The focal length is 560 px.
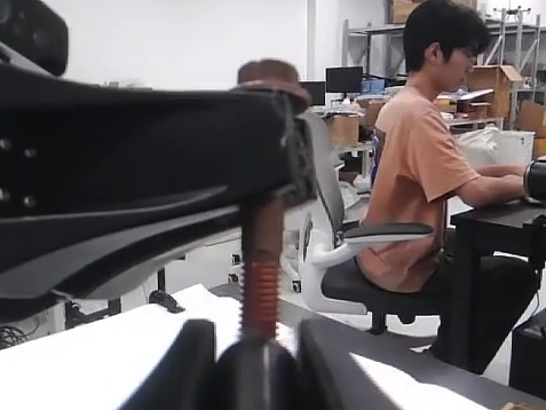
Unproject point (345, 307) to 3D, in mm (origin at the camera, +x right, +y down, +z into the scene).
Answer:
(245, 348, 1912)

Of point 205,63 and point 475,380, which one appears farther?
point 205,63

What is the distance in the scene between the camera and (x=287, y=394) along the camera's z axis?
94mm

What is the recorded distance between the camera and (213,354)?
4.07 inches

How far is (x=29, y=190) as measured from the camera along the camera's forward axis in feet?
0.44

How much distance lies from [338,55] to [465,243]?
438.6 cm

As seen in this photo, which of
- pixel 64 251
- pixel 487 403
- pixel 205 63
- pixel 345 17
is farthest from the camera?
pixel 345 17

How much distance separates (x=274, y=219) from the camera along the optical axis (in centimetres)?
13.0

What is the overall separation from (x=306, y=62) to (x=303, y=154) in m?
5.40

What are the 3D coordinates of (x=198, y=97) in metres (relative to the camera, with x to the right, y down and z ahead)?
(-0.018, -0.026, 0.134)

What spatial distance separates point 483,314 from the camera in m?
1.65

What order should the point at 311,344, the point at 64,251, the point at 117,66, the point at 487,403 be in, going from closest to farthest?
the point at 311,344, the point at 64,251, the point at 487,403, the point at 117,66

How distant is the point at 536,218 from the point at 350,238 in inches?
20.99

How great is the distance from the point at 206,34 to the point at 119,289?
15.297 ft

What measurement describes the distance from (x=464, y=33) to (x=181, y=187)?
1.70 m

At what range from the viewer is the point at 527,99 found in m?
6.18

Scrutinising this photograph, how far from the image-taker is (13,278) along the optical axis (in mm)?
128

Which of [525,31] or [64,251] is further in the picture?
[525,31]

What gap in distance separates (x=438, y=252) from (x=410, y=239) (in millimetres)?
167

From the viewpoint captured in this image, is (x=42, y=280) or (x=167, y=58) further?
(x=167, y=58)

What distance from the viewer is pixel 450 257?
5.875 feet

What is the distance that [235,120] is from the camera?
131 millimetres

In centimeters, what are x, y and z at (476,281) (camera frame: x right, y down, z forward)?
(55.5, 20.8, 155.1)
